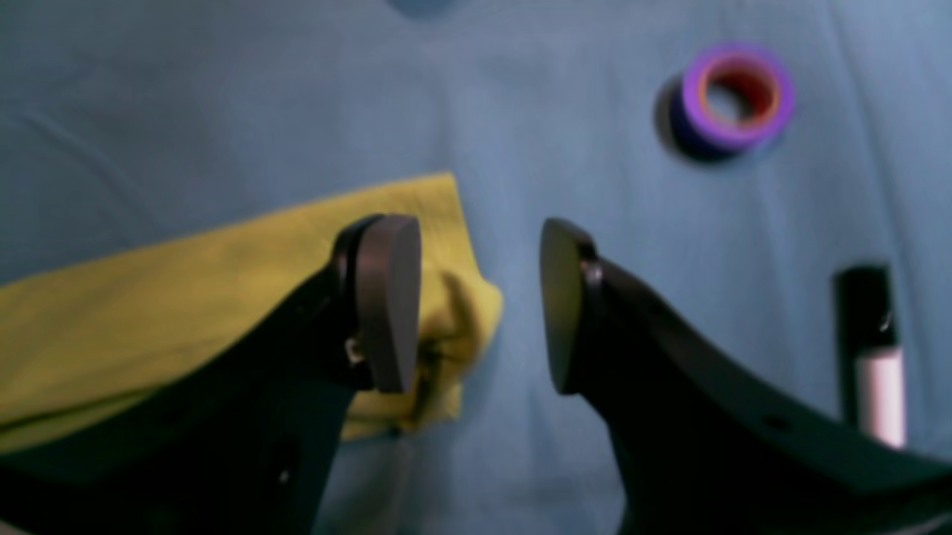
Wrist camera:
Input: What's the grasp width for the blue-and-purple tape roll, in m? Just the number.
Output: 0.06
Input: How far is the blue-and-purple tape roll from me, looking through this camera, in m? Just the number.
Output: 0.19
